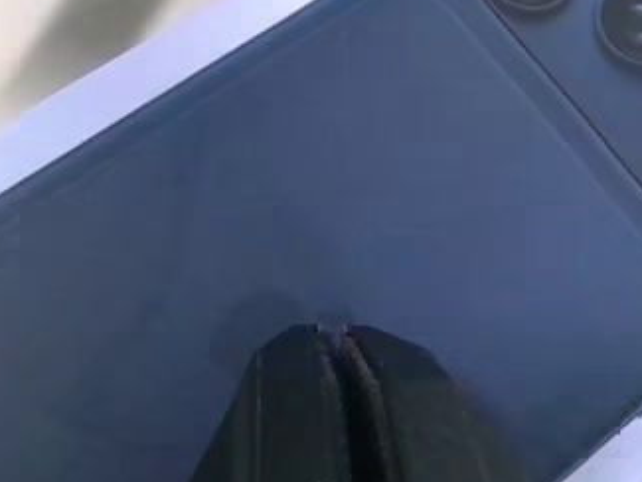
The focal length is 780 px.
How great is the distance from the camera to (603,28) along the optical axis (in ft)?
0.411

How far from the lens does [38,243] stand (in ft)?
0.318

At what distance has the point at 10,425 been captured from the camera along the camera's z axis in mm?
89

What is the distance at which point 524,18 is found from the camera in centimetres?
12.3

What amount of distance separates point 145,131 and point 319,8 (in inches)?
1.26

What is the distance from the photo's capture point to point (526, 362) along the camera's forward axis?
105 millimetres

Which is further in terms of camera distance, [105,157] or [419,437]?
[105,157]

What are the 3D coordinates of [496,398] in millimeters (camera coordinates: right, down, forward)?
(23, 21, 102)

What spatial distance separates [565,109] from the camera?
4.70 inches

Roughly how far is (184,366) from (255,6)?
0.053m

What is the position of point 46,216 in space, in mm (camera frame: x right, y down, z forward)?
(-35, -3, 98)

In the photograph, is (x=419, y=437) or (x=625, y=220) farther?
(x=625, y=220)

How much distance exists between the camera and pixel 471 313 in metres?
0.106

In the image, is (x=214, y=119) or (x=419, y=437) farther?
(x=214, y=119)

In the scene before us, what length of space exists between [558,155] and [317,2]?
41mm

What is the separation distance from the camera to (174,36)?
11.0cm

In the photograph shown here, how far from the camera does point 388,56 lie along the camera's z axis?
0.116m

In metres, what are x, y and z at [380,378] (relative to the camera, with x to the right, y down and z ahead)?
(0.006, 0.014, 0.078)

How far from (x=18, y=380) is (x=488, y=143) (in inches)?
2.83
